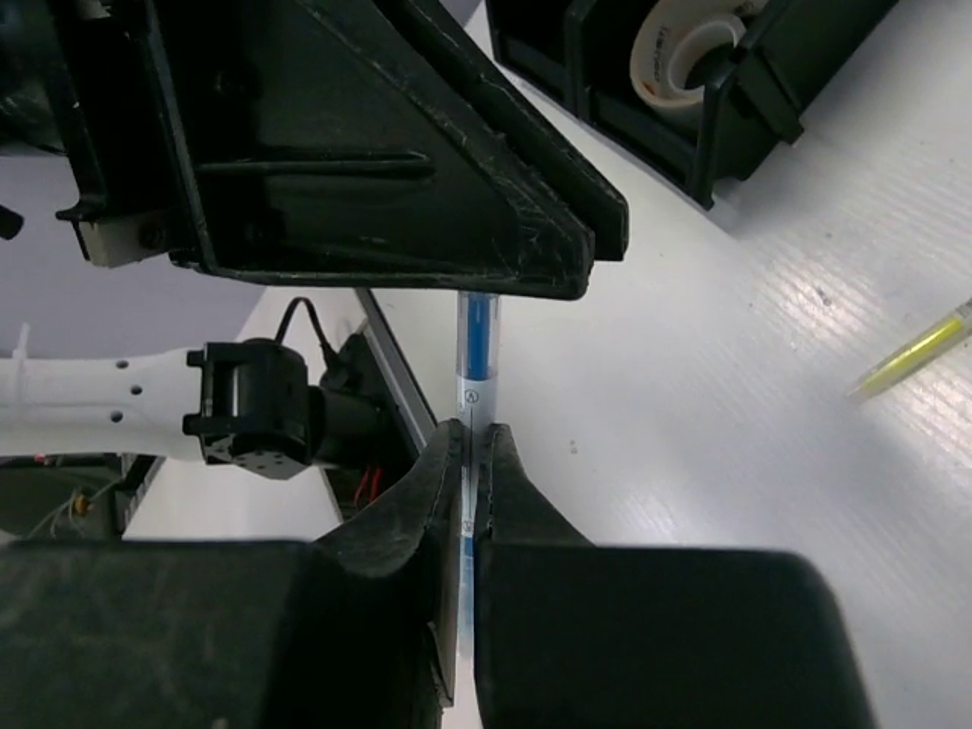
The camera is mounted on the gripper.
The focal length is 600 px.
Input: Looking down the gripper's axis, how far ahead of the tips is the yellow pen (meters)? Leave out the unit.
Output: 0.085
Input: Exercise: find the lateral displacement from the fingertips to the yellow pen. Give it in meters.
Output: right: 0.189
